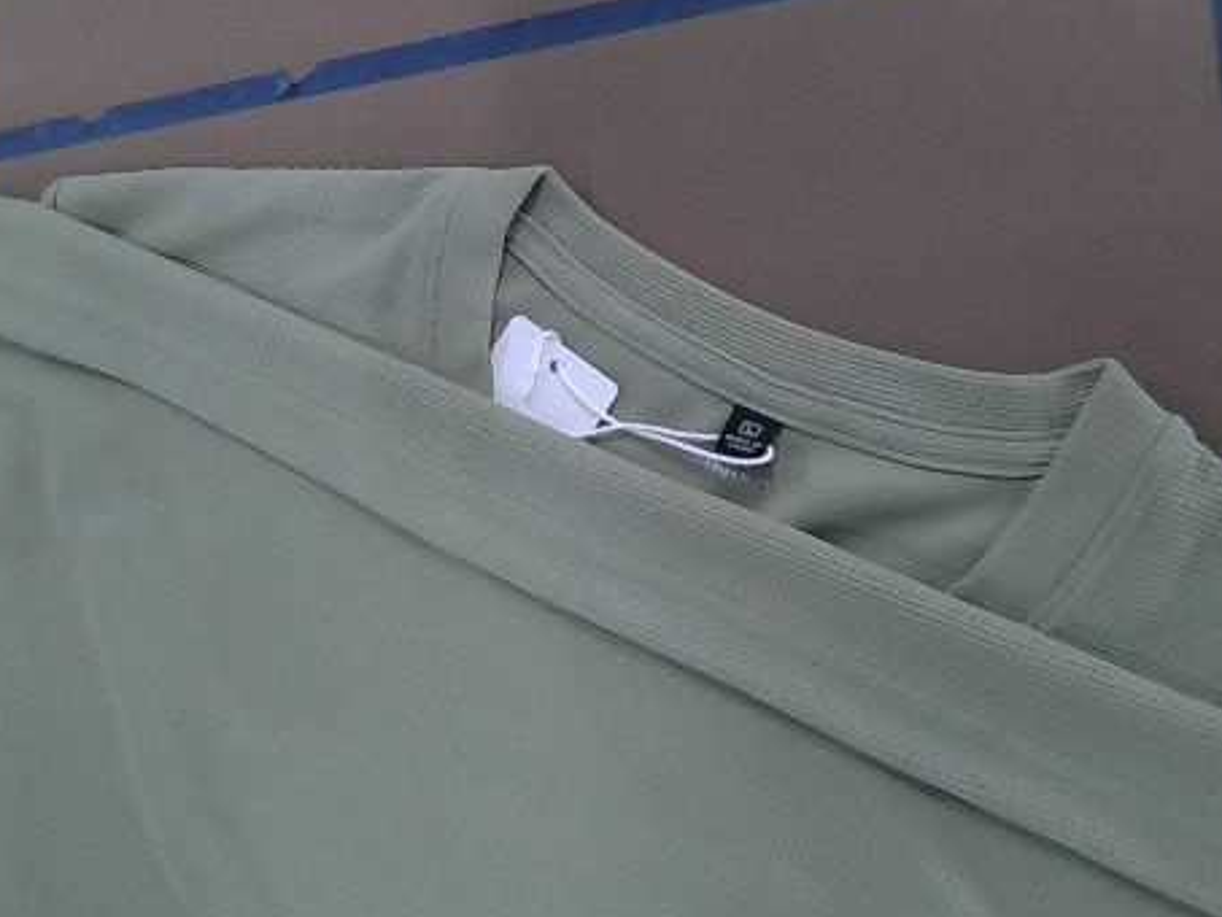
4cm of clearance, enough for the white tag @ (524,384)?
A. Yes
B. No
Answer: A. Yes
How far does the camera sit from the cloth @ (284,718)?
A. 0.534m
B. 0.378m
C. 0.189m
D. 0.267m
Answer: B. 0.378m
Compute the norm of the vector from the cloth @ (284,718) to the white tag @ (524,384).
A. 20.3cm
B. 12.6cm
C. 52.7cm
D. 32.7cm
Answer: B. 12.6cm
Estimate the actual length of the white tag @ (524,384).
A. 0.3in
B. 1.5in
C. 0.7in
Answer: B. 1.5in
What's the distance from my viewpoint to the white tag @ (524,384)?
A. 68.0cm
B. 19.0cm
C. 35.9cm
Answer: C. 35.9cm
